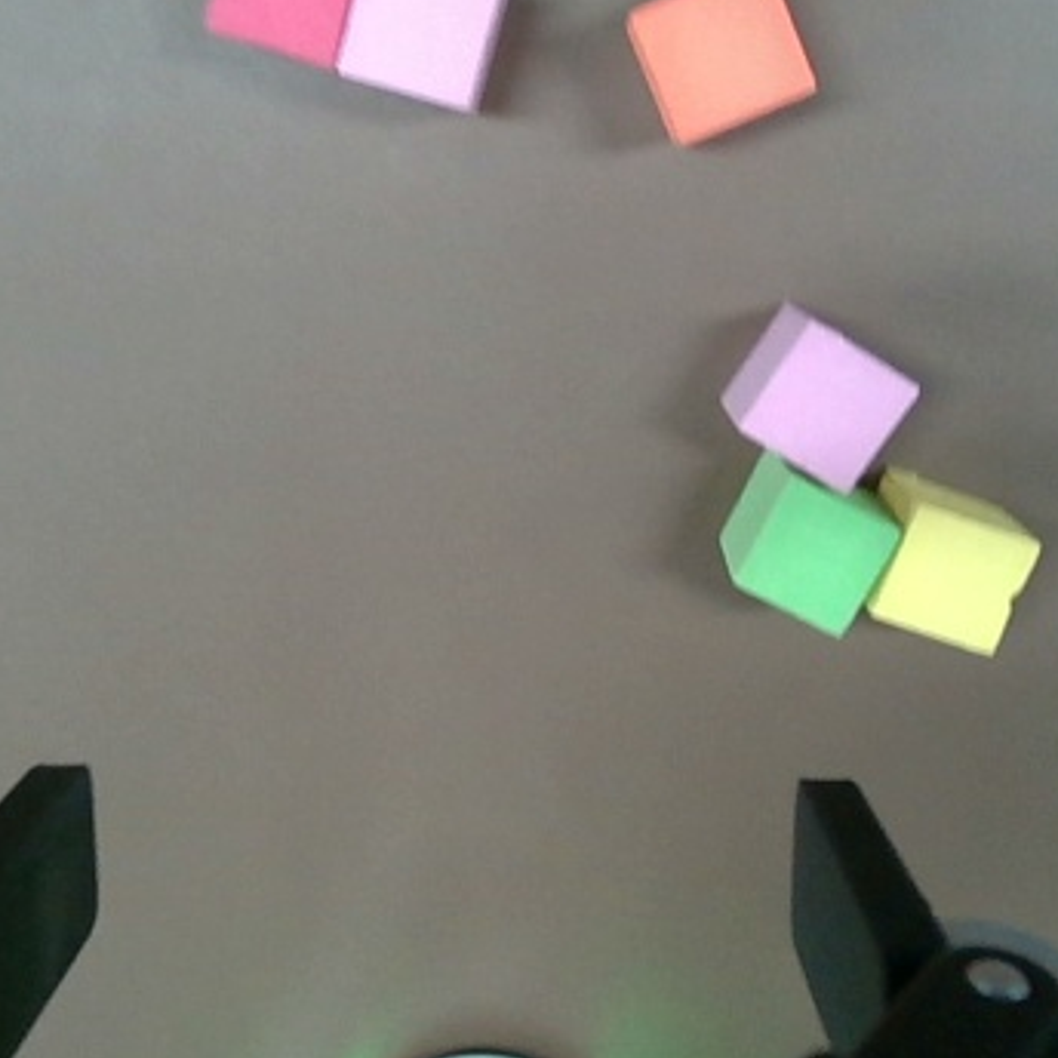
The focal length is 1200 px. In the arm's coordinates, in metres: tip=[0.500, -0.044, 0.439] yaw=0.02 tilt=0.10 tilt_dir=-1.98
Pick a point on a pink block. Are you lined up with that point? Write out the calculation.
Pink block: pixel (813, 398)
Going straight down, the gripper lands at: (537, 353)
Gap right in the picture ~ 0.127 m
Gap up in the picture ~ -0.014 m
Picture right, in the arm's axes = (cos(yaw), sin(yaw)) = (cos(0.02), sin(0.02)) = (1.000, 0.020)
Picture up, in the arm's axes = (-sin(yaw), cos(yaw)) = (-0.020, 1.000)
Move = gap right * picture right + gap up * picture up = 0.127 * (1.000, 0.020) + (-0.014) * (-0.020, 1.000) = (0.127, -0.011) m
New position = tip + move = (0.500, -0.044) + (0.127, -0.011) = (0.627, -0.055) m
Length of the move = sqrt(0.127**2 + (-0.011)**2) = 0.127 m
Lined up (within 0.02 m)? 0.127 >= 0.02, so no
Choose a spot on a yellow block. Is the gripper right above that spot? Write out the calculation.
Yellow block: pixel (964, 558)
Going straight down, the gripper lands at: (537, 353)
Gap right in the picture ~ 0.198 m
Gap up in the picture ~ -0.090 m
Picture right, in the arm's axes = (cos(yaw), sin(yaw)) = (cos(0.02), sin(0.02)) = (1.000, 0.020)
Picture up, in the arm's axes = (-sin(yaw), cos(yaw)) = (-0.020, 1.000)
Move = gap right * picture right + gap up * picture up = 0.198 * (1.000, 0.020) + (-0.090) * (-0.020, 1.000) = (0.200, -0.086) m
New position = tip + move = (0.500, -0.044) + (0.200, -0.086) = (0.700, -0.130) m
Length of the move = sqrt(0.200**2 + (-0.086)**2) = 0.218 m
Lined up (within 0.02 m)? 0.218 >= 0.02, so no
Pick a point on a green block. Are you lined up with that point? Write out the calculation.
Green block: pixel (807, 545)
Going straight down, the gripper lands at: (537, 353)
Gap right in the picture ~ 0.126 m
Gap up in the picture ~ -0.085 m
Picture right, in the arm's axes = (cos(yaw), sin(yaw)) = (cos(0.02), sin(0.02)) = (1.000, 0.020)
Picture up, in the arm's axes = (-sin(yaw), cos(yaw)) = (-0.020, 1.000)
Move = gap right * picture right + gap up * picture up = 0.126 * (1.000, 0.020) + (-0.085) * (-0.020, 1.000) = (0.128, -0.082) m
New position = tip + move = (0.500, -0.044) + (0.128, -0.082) = (0.628, -0.126) m
Length of the move = sqrt(0.128**2 + (-0.082)**2) = 0.152 m
Lined up (within 0.02 m)? 0.152 >= 0.02, so no
